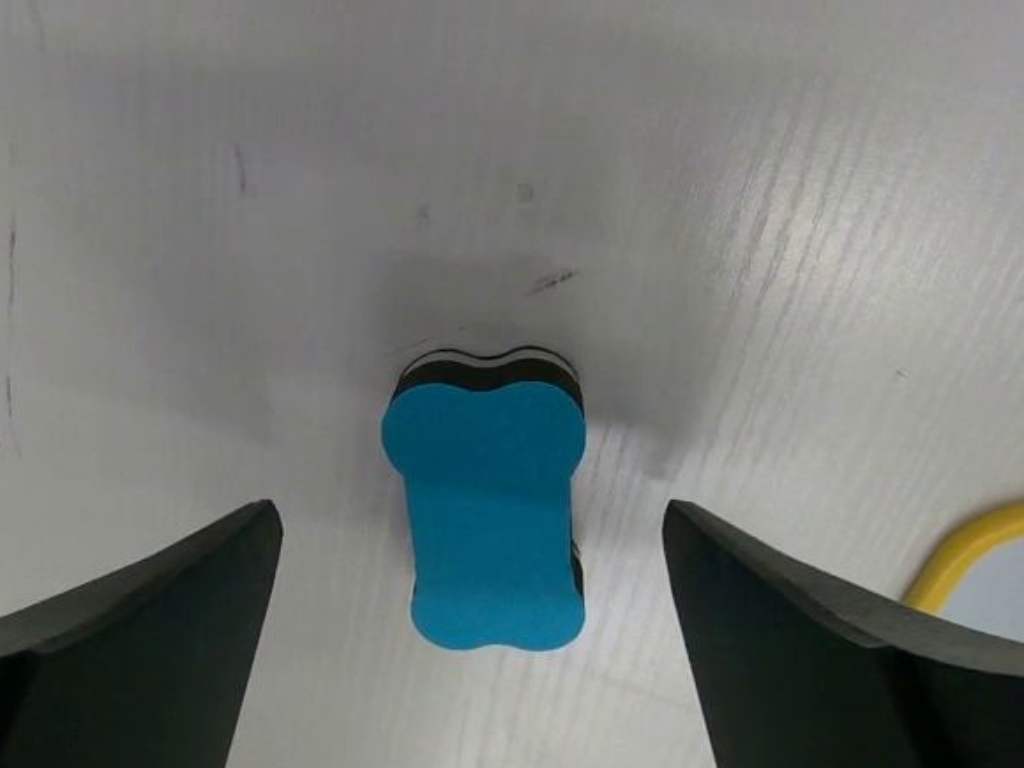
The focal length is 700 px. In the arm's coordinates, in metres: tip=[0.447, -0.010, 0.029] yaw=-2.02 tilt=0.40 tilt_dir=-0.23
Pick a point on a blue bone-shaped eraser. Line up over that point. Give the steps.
Blue bone-shaped eraser: pixel (482, 433)
Where the gripper would land: (468, 514)
Error right in the picture ≈ 0.003 m
Error up in the picture ≈ 0.021 m
Picture right, in the arm's axes = (cos(yaw), sin(yaw)) = (cos(-2.02), sin(-2.02)) = (-0.434, -0.901)
Picture up, in the arm's axes = (-sin(yaw), cos(yaw)) = (0.901, -0.434)
Move = error right × picture right + error up × picture up = 0.003 × (-0.434, -0.901) + 0.021 × (0.901, -0.434) = (0.018, -0.012) m
New position = tip + move = (0.447, -0.010) + (0.018, -0.012) = (0.465, -0.022) m
Length of the move = √(0.018² + (-0.012)²) = 0.022 m
Lined up before moving (within 0.02 m)? 0.022 ≥ 0.02, so no
